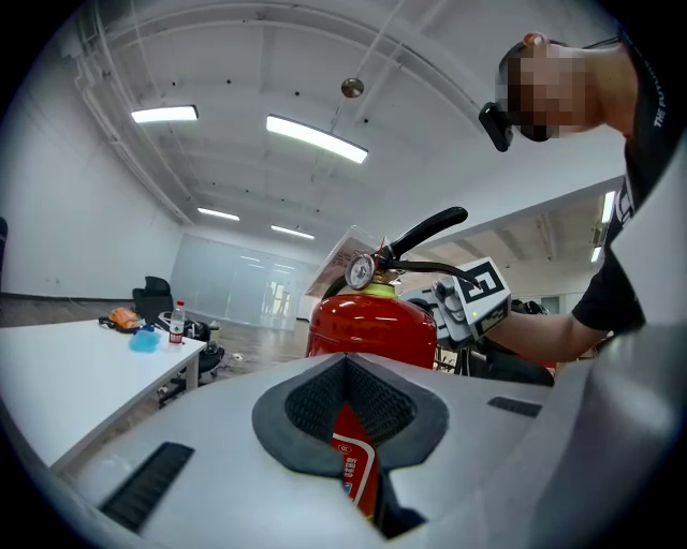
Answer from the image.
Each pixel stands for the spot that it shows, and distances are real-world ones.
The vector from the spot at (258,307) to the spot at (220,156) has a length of 4.13 metres.
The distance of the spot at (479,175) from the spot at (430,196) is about 0.79 metres.
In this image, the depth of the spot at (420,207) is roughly 2.36 metres.
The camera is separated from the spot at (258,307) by 4.55 metres.
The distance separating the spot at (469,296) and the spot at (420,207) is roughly 2.66 metres.
